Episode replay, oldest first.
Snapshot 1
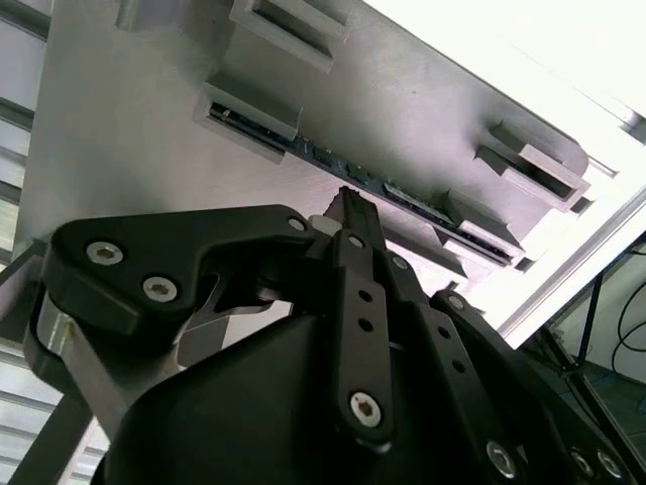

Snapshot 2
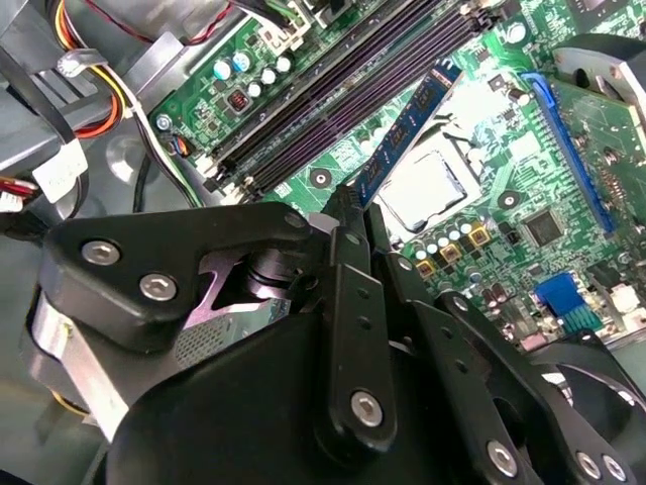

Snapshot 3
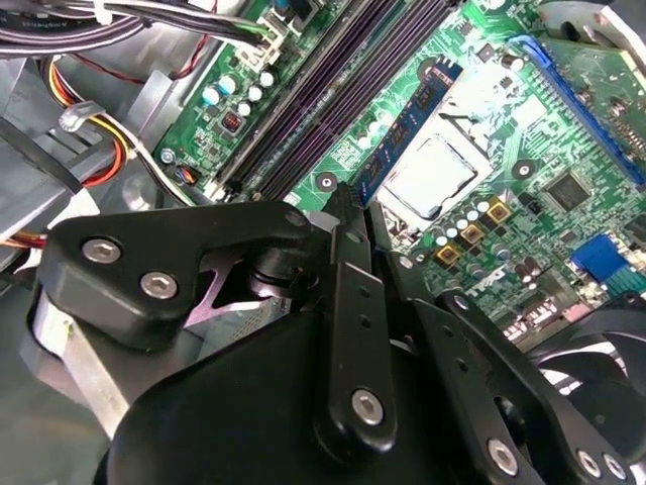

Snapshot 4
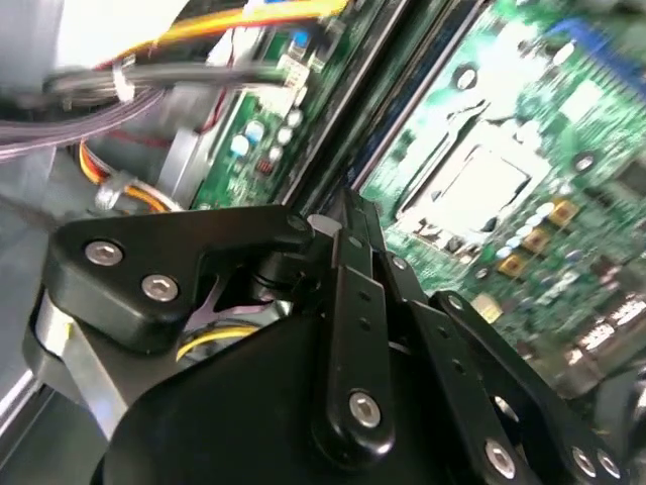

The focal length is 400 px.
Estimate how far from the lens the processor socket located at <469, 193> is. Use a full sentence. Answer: The processor socket located at <469, 193> appears at a camera distance of 0.197 meters.
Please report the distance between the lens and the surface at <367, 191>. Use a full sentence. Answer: By my estimate, the surface at <367, 191> is 0.203 meters from the camera.
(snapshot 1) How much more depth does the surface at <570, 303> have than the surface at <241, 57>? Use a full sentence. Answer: The front-to-back separation from the surface at <241, 57> back to the surface at <570, 303> is 0.990 meters.
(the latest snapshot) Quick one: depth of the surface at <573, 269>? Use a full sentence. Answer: The camera sees the surface at <573, 269> at a depth of 0.226 meters.
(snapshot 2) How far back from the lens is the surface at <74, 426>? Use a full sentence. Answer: The camera sees the surface at <74, 426> at a depth of 0.198 meters.
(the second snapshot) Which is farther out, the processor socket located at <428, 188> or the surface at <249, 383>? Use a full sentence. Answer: Between the processor socket located at <428, 188> and the surface at <249, 383>, the object deeper in the scene is the processor socket located at <428, 188>.
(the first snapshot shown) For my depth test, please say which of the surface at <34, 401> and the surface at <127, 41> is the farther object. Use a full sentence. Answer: Between the surface at <34, 401> and the surface at <127, 41>, the greater distance from the camera belongs to the surface at <34, 401>.
